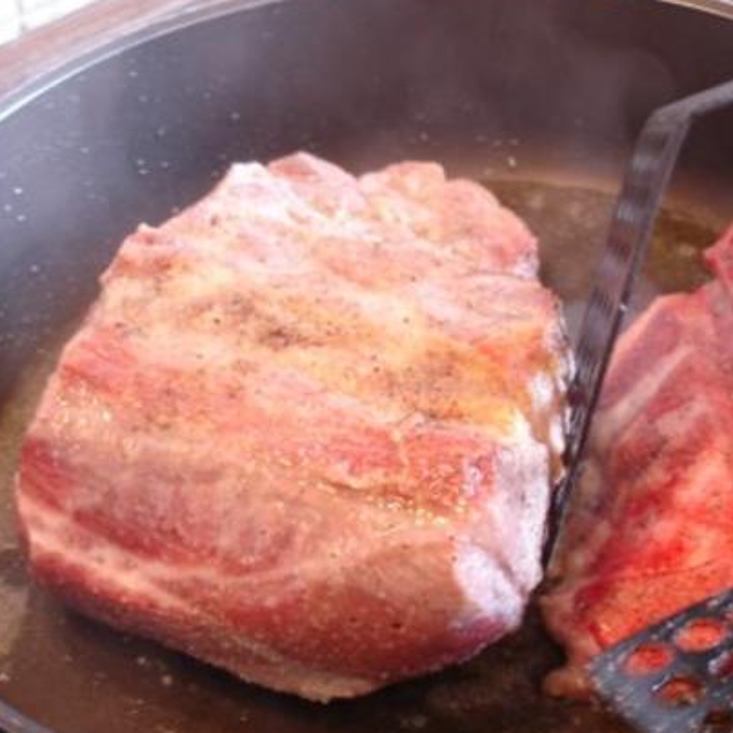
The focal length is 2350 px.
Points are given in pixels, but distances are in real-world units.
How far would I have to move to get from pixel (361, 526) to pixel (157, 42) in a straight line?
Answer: ~187 mm.
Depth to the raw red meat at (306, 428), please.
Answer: ~553 mm.
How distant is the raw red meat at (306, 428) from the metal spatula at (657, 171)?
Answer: ~109 mm.
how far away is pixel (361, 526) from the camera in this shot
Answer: ~537 mm.
